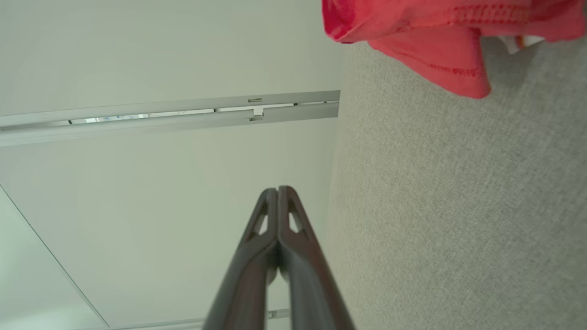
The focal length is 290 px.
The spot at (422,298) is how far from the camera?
The spot at (422,298) sits about 239 millimeters away.
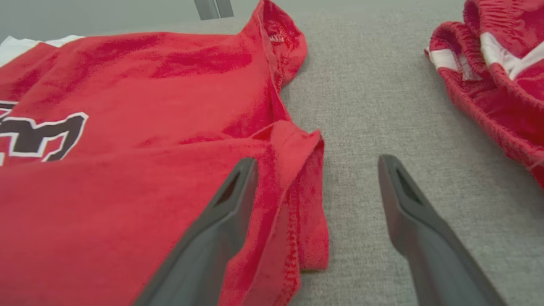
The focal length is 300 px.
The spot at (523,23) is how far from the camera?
The spot at (523,23) sits about 150 millimeters away.
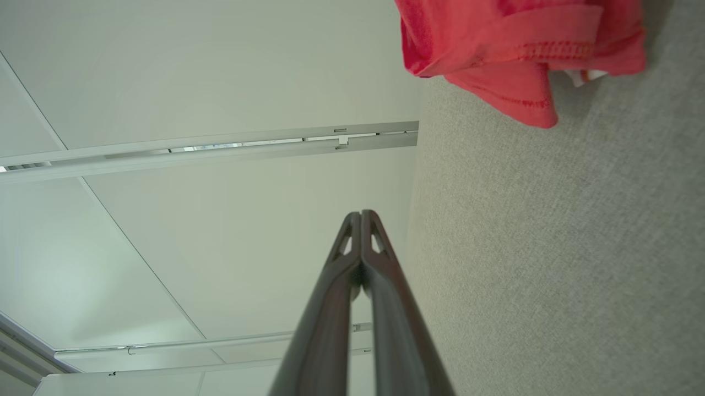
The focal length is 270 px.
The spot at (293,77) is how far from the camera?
The spot at (293,77) sits about 664 millimeters away.
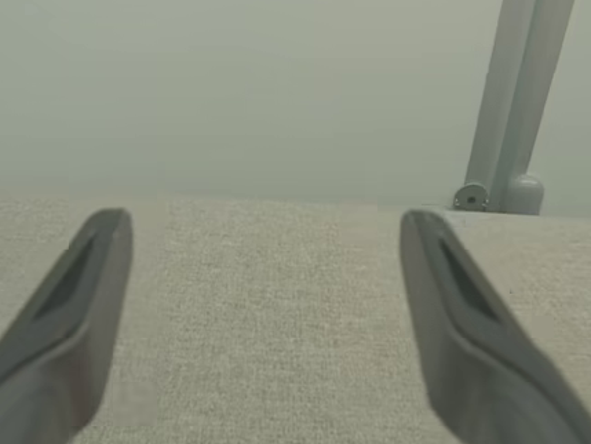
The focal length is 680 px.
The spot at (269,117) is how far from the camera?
The spot at (269,117) sits about 688 millimeters away.
